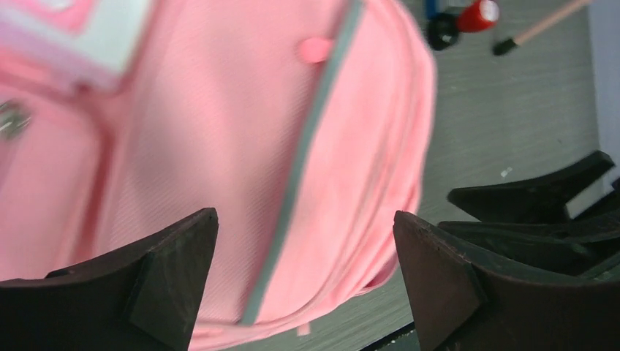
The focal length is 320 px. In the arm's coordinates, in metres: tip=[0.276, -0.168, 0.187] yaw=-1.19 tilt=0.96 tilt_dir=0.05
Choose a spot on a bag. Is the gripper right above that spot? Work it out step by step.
Bag: at (251, 112)
Where the gripper would land: (272, 207)
Gap right in the image ≈ -0.014 m
Gap up in the image ≈ 0.055 m
Image right, in the arm's axes = (cos(yaw), sin(yaw)) = (cos(-1.19), sin(-1.19)) = (0.372, -0.928)
Image up, in the arm's axes = (-sin(yaw), cos(yaw)) = (0.928, 0.372)
Move = gap right × image right + gap up × image up = -0.014 × (0.372, -0.928) + 0.055 × (0.928, 0.372) = (0.046, 0.033) m
New position = tip + move = (0.276, -0.168) + (0.046, 0.033) = (0.322, -0.135) m
Distance to move = √(0.046² + 0.033²) = 0.057 m
Lined up (within 0.02 m)? 0.057 ≥ 0.02, so no
